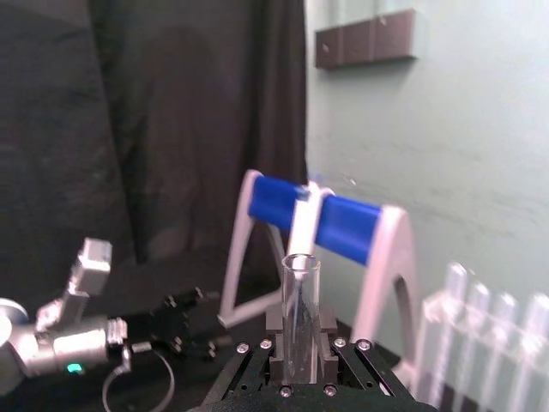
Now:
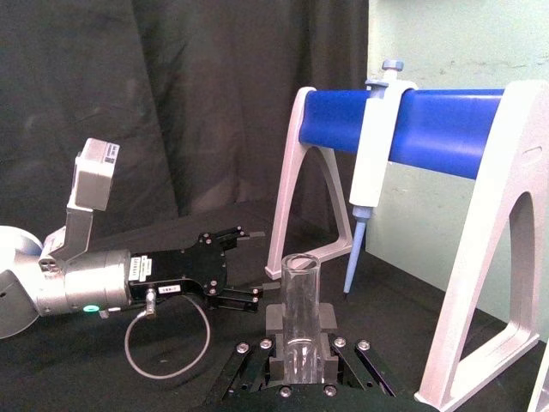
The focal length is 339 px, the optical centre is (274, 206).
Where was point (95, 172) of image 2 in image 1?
[96, 269]
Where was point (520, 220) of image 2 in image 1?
[400, 291]
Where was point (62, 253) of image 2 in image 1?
[56, 326]
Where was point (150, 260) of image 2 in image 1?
[125, 324]
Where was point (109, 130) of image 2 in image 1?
[75, 188]
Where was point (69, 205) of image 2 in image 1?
[70, 291]
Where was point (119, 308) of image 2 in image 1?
[96, 365]
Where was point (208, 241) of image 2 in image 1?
[174, 304]
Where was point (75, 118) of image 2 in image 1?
[42, 178]
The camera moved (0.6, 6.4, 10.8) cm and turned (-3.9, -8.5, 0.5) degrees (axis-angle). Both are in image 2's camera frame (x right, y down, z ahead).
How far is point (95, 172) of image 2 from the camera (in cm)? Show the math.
Match in image 1: (96, 269)
Lens distortion: small
With the camera's turn undone = (96, 269) rotated by (3.9, 8.5, -0.5) degrees = (158, 243)
Parallax in y = 243 − 172 = 71 px
Pixels from centre = 243 − 206 = 37 px
Depth = (focal length × move down − pixels from centre × move ahead) / parallax = (339 × 6.4 − 37 × 10.8) / 71 = (2169.6 − 399.6) / 71 = 1770 / 71 = 24.9 cm
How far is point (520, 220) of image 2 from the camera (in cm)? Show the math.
Match in image 1: (400, 291)
Lens distortion: small
With the camera's turn undone = (400, 291) rotated by (3.9, 8.5, -0.5) degrees = (459, 270)
Parallax in x = 459 − 520 = -61 px
Pixels from centre = 459 − 274 = 185 px
Depth = (focal length × move right − pixels from centre × move ahead) / parallax = (339 × 0.6 − 185 × 10.8) / (-61) = (203.4 − 1998) / (-61) = -1794.6 / (-61) = 29.4 cm
